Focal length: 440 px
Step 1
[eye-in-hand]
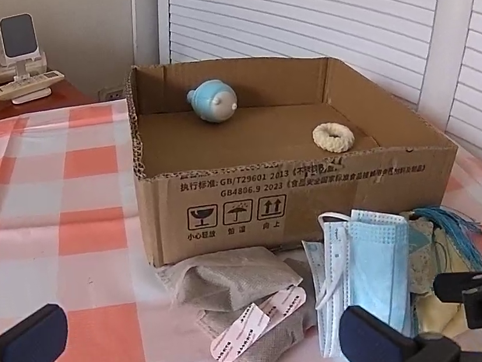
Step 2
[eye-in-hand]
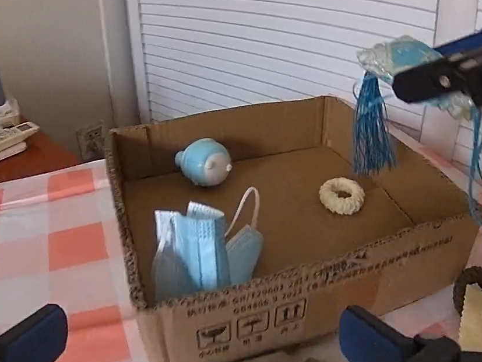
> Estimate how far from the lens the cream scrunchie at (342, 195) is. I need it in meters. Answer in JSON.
{"estimate_m": 0.394}
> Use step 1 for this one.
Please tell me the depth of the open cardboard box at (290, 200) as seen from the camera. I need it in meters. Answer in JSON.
{"estimate_m": 0.301}
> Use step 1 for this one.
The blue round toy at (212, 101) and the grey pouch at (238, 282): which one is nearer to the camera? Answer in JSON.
{"estimate": "grey pouch"}
